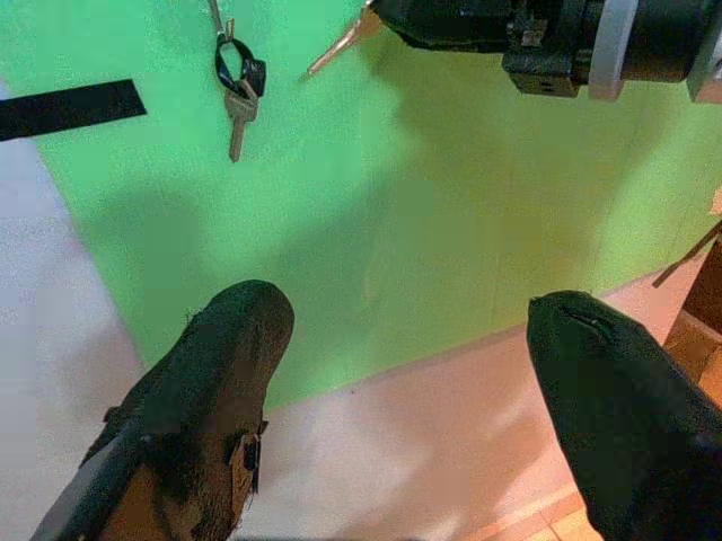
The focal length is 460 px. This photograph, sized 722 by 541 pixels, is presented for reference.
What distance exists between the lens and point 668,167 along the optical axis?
41.9 cm

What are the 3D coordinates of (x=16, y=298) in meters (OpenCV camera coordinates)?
(-0.191, 0.016, 0.250)

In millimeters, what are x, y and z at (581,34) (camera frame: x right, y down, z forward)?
(81, -88, 171)

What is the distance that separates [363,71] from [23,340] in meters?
0.25

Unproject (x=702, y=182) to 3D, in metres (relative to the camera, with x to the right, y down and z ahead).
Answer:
(0.335, -0.087, 0.455)

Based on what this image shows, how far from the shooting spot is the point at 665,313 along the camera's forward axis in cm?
59.9

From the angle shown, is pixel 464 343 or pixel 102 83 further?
pixel 464 343

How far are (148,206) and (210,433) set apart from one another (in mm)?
215

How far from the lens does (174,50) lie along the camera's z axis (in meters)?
0.21

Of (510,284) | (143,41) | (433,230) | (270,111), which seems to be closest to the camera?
(143,41)

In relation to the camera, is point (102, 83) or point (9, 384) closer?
point (102, 83)

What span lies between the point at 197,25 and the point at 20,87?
0.08 m

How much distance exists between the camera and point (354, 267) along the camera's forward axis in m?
0.33

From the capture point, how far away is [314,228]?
0.30 meters

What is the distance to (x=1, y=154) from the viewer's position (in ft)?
0.69

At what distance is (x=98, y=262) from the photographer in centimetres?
25.6

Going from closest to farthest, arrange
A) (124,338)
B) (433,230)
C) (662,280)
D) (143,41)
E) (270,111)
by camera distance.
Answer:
1. (143,41)
2. (270,111)
3. (124,338)
4. (433,230)
5. (662,280)

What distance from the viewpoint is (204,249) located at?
0.907 ft

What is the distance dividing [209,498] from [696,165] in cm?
51.8

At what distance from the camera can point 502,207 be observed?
356mm

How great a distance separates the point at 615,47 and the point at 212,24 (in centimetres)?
17.0

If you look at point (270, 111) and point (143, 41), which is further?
point (270, 111)

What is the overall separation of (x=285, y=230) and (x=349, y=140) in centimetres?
6.9
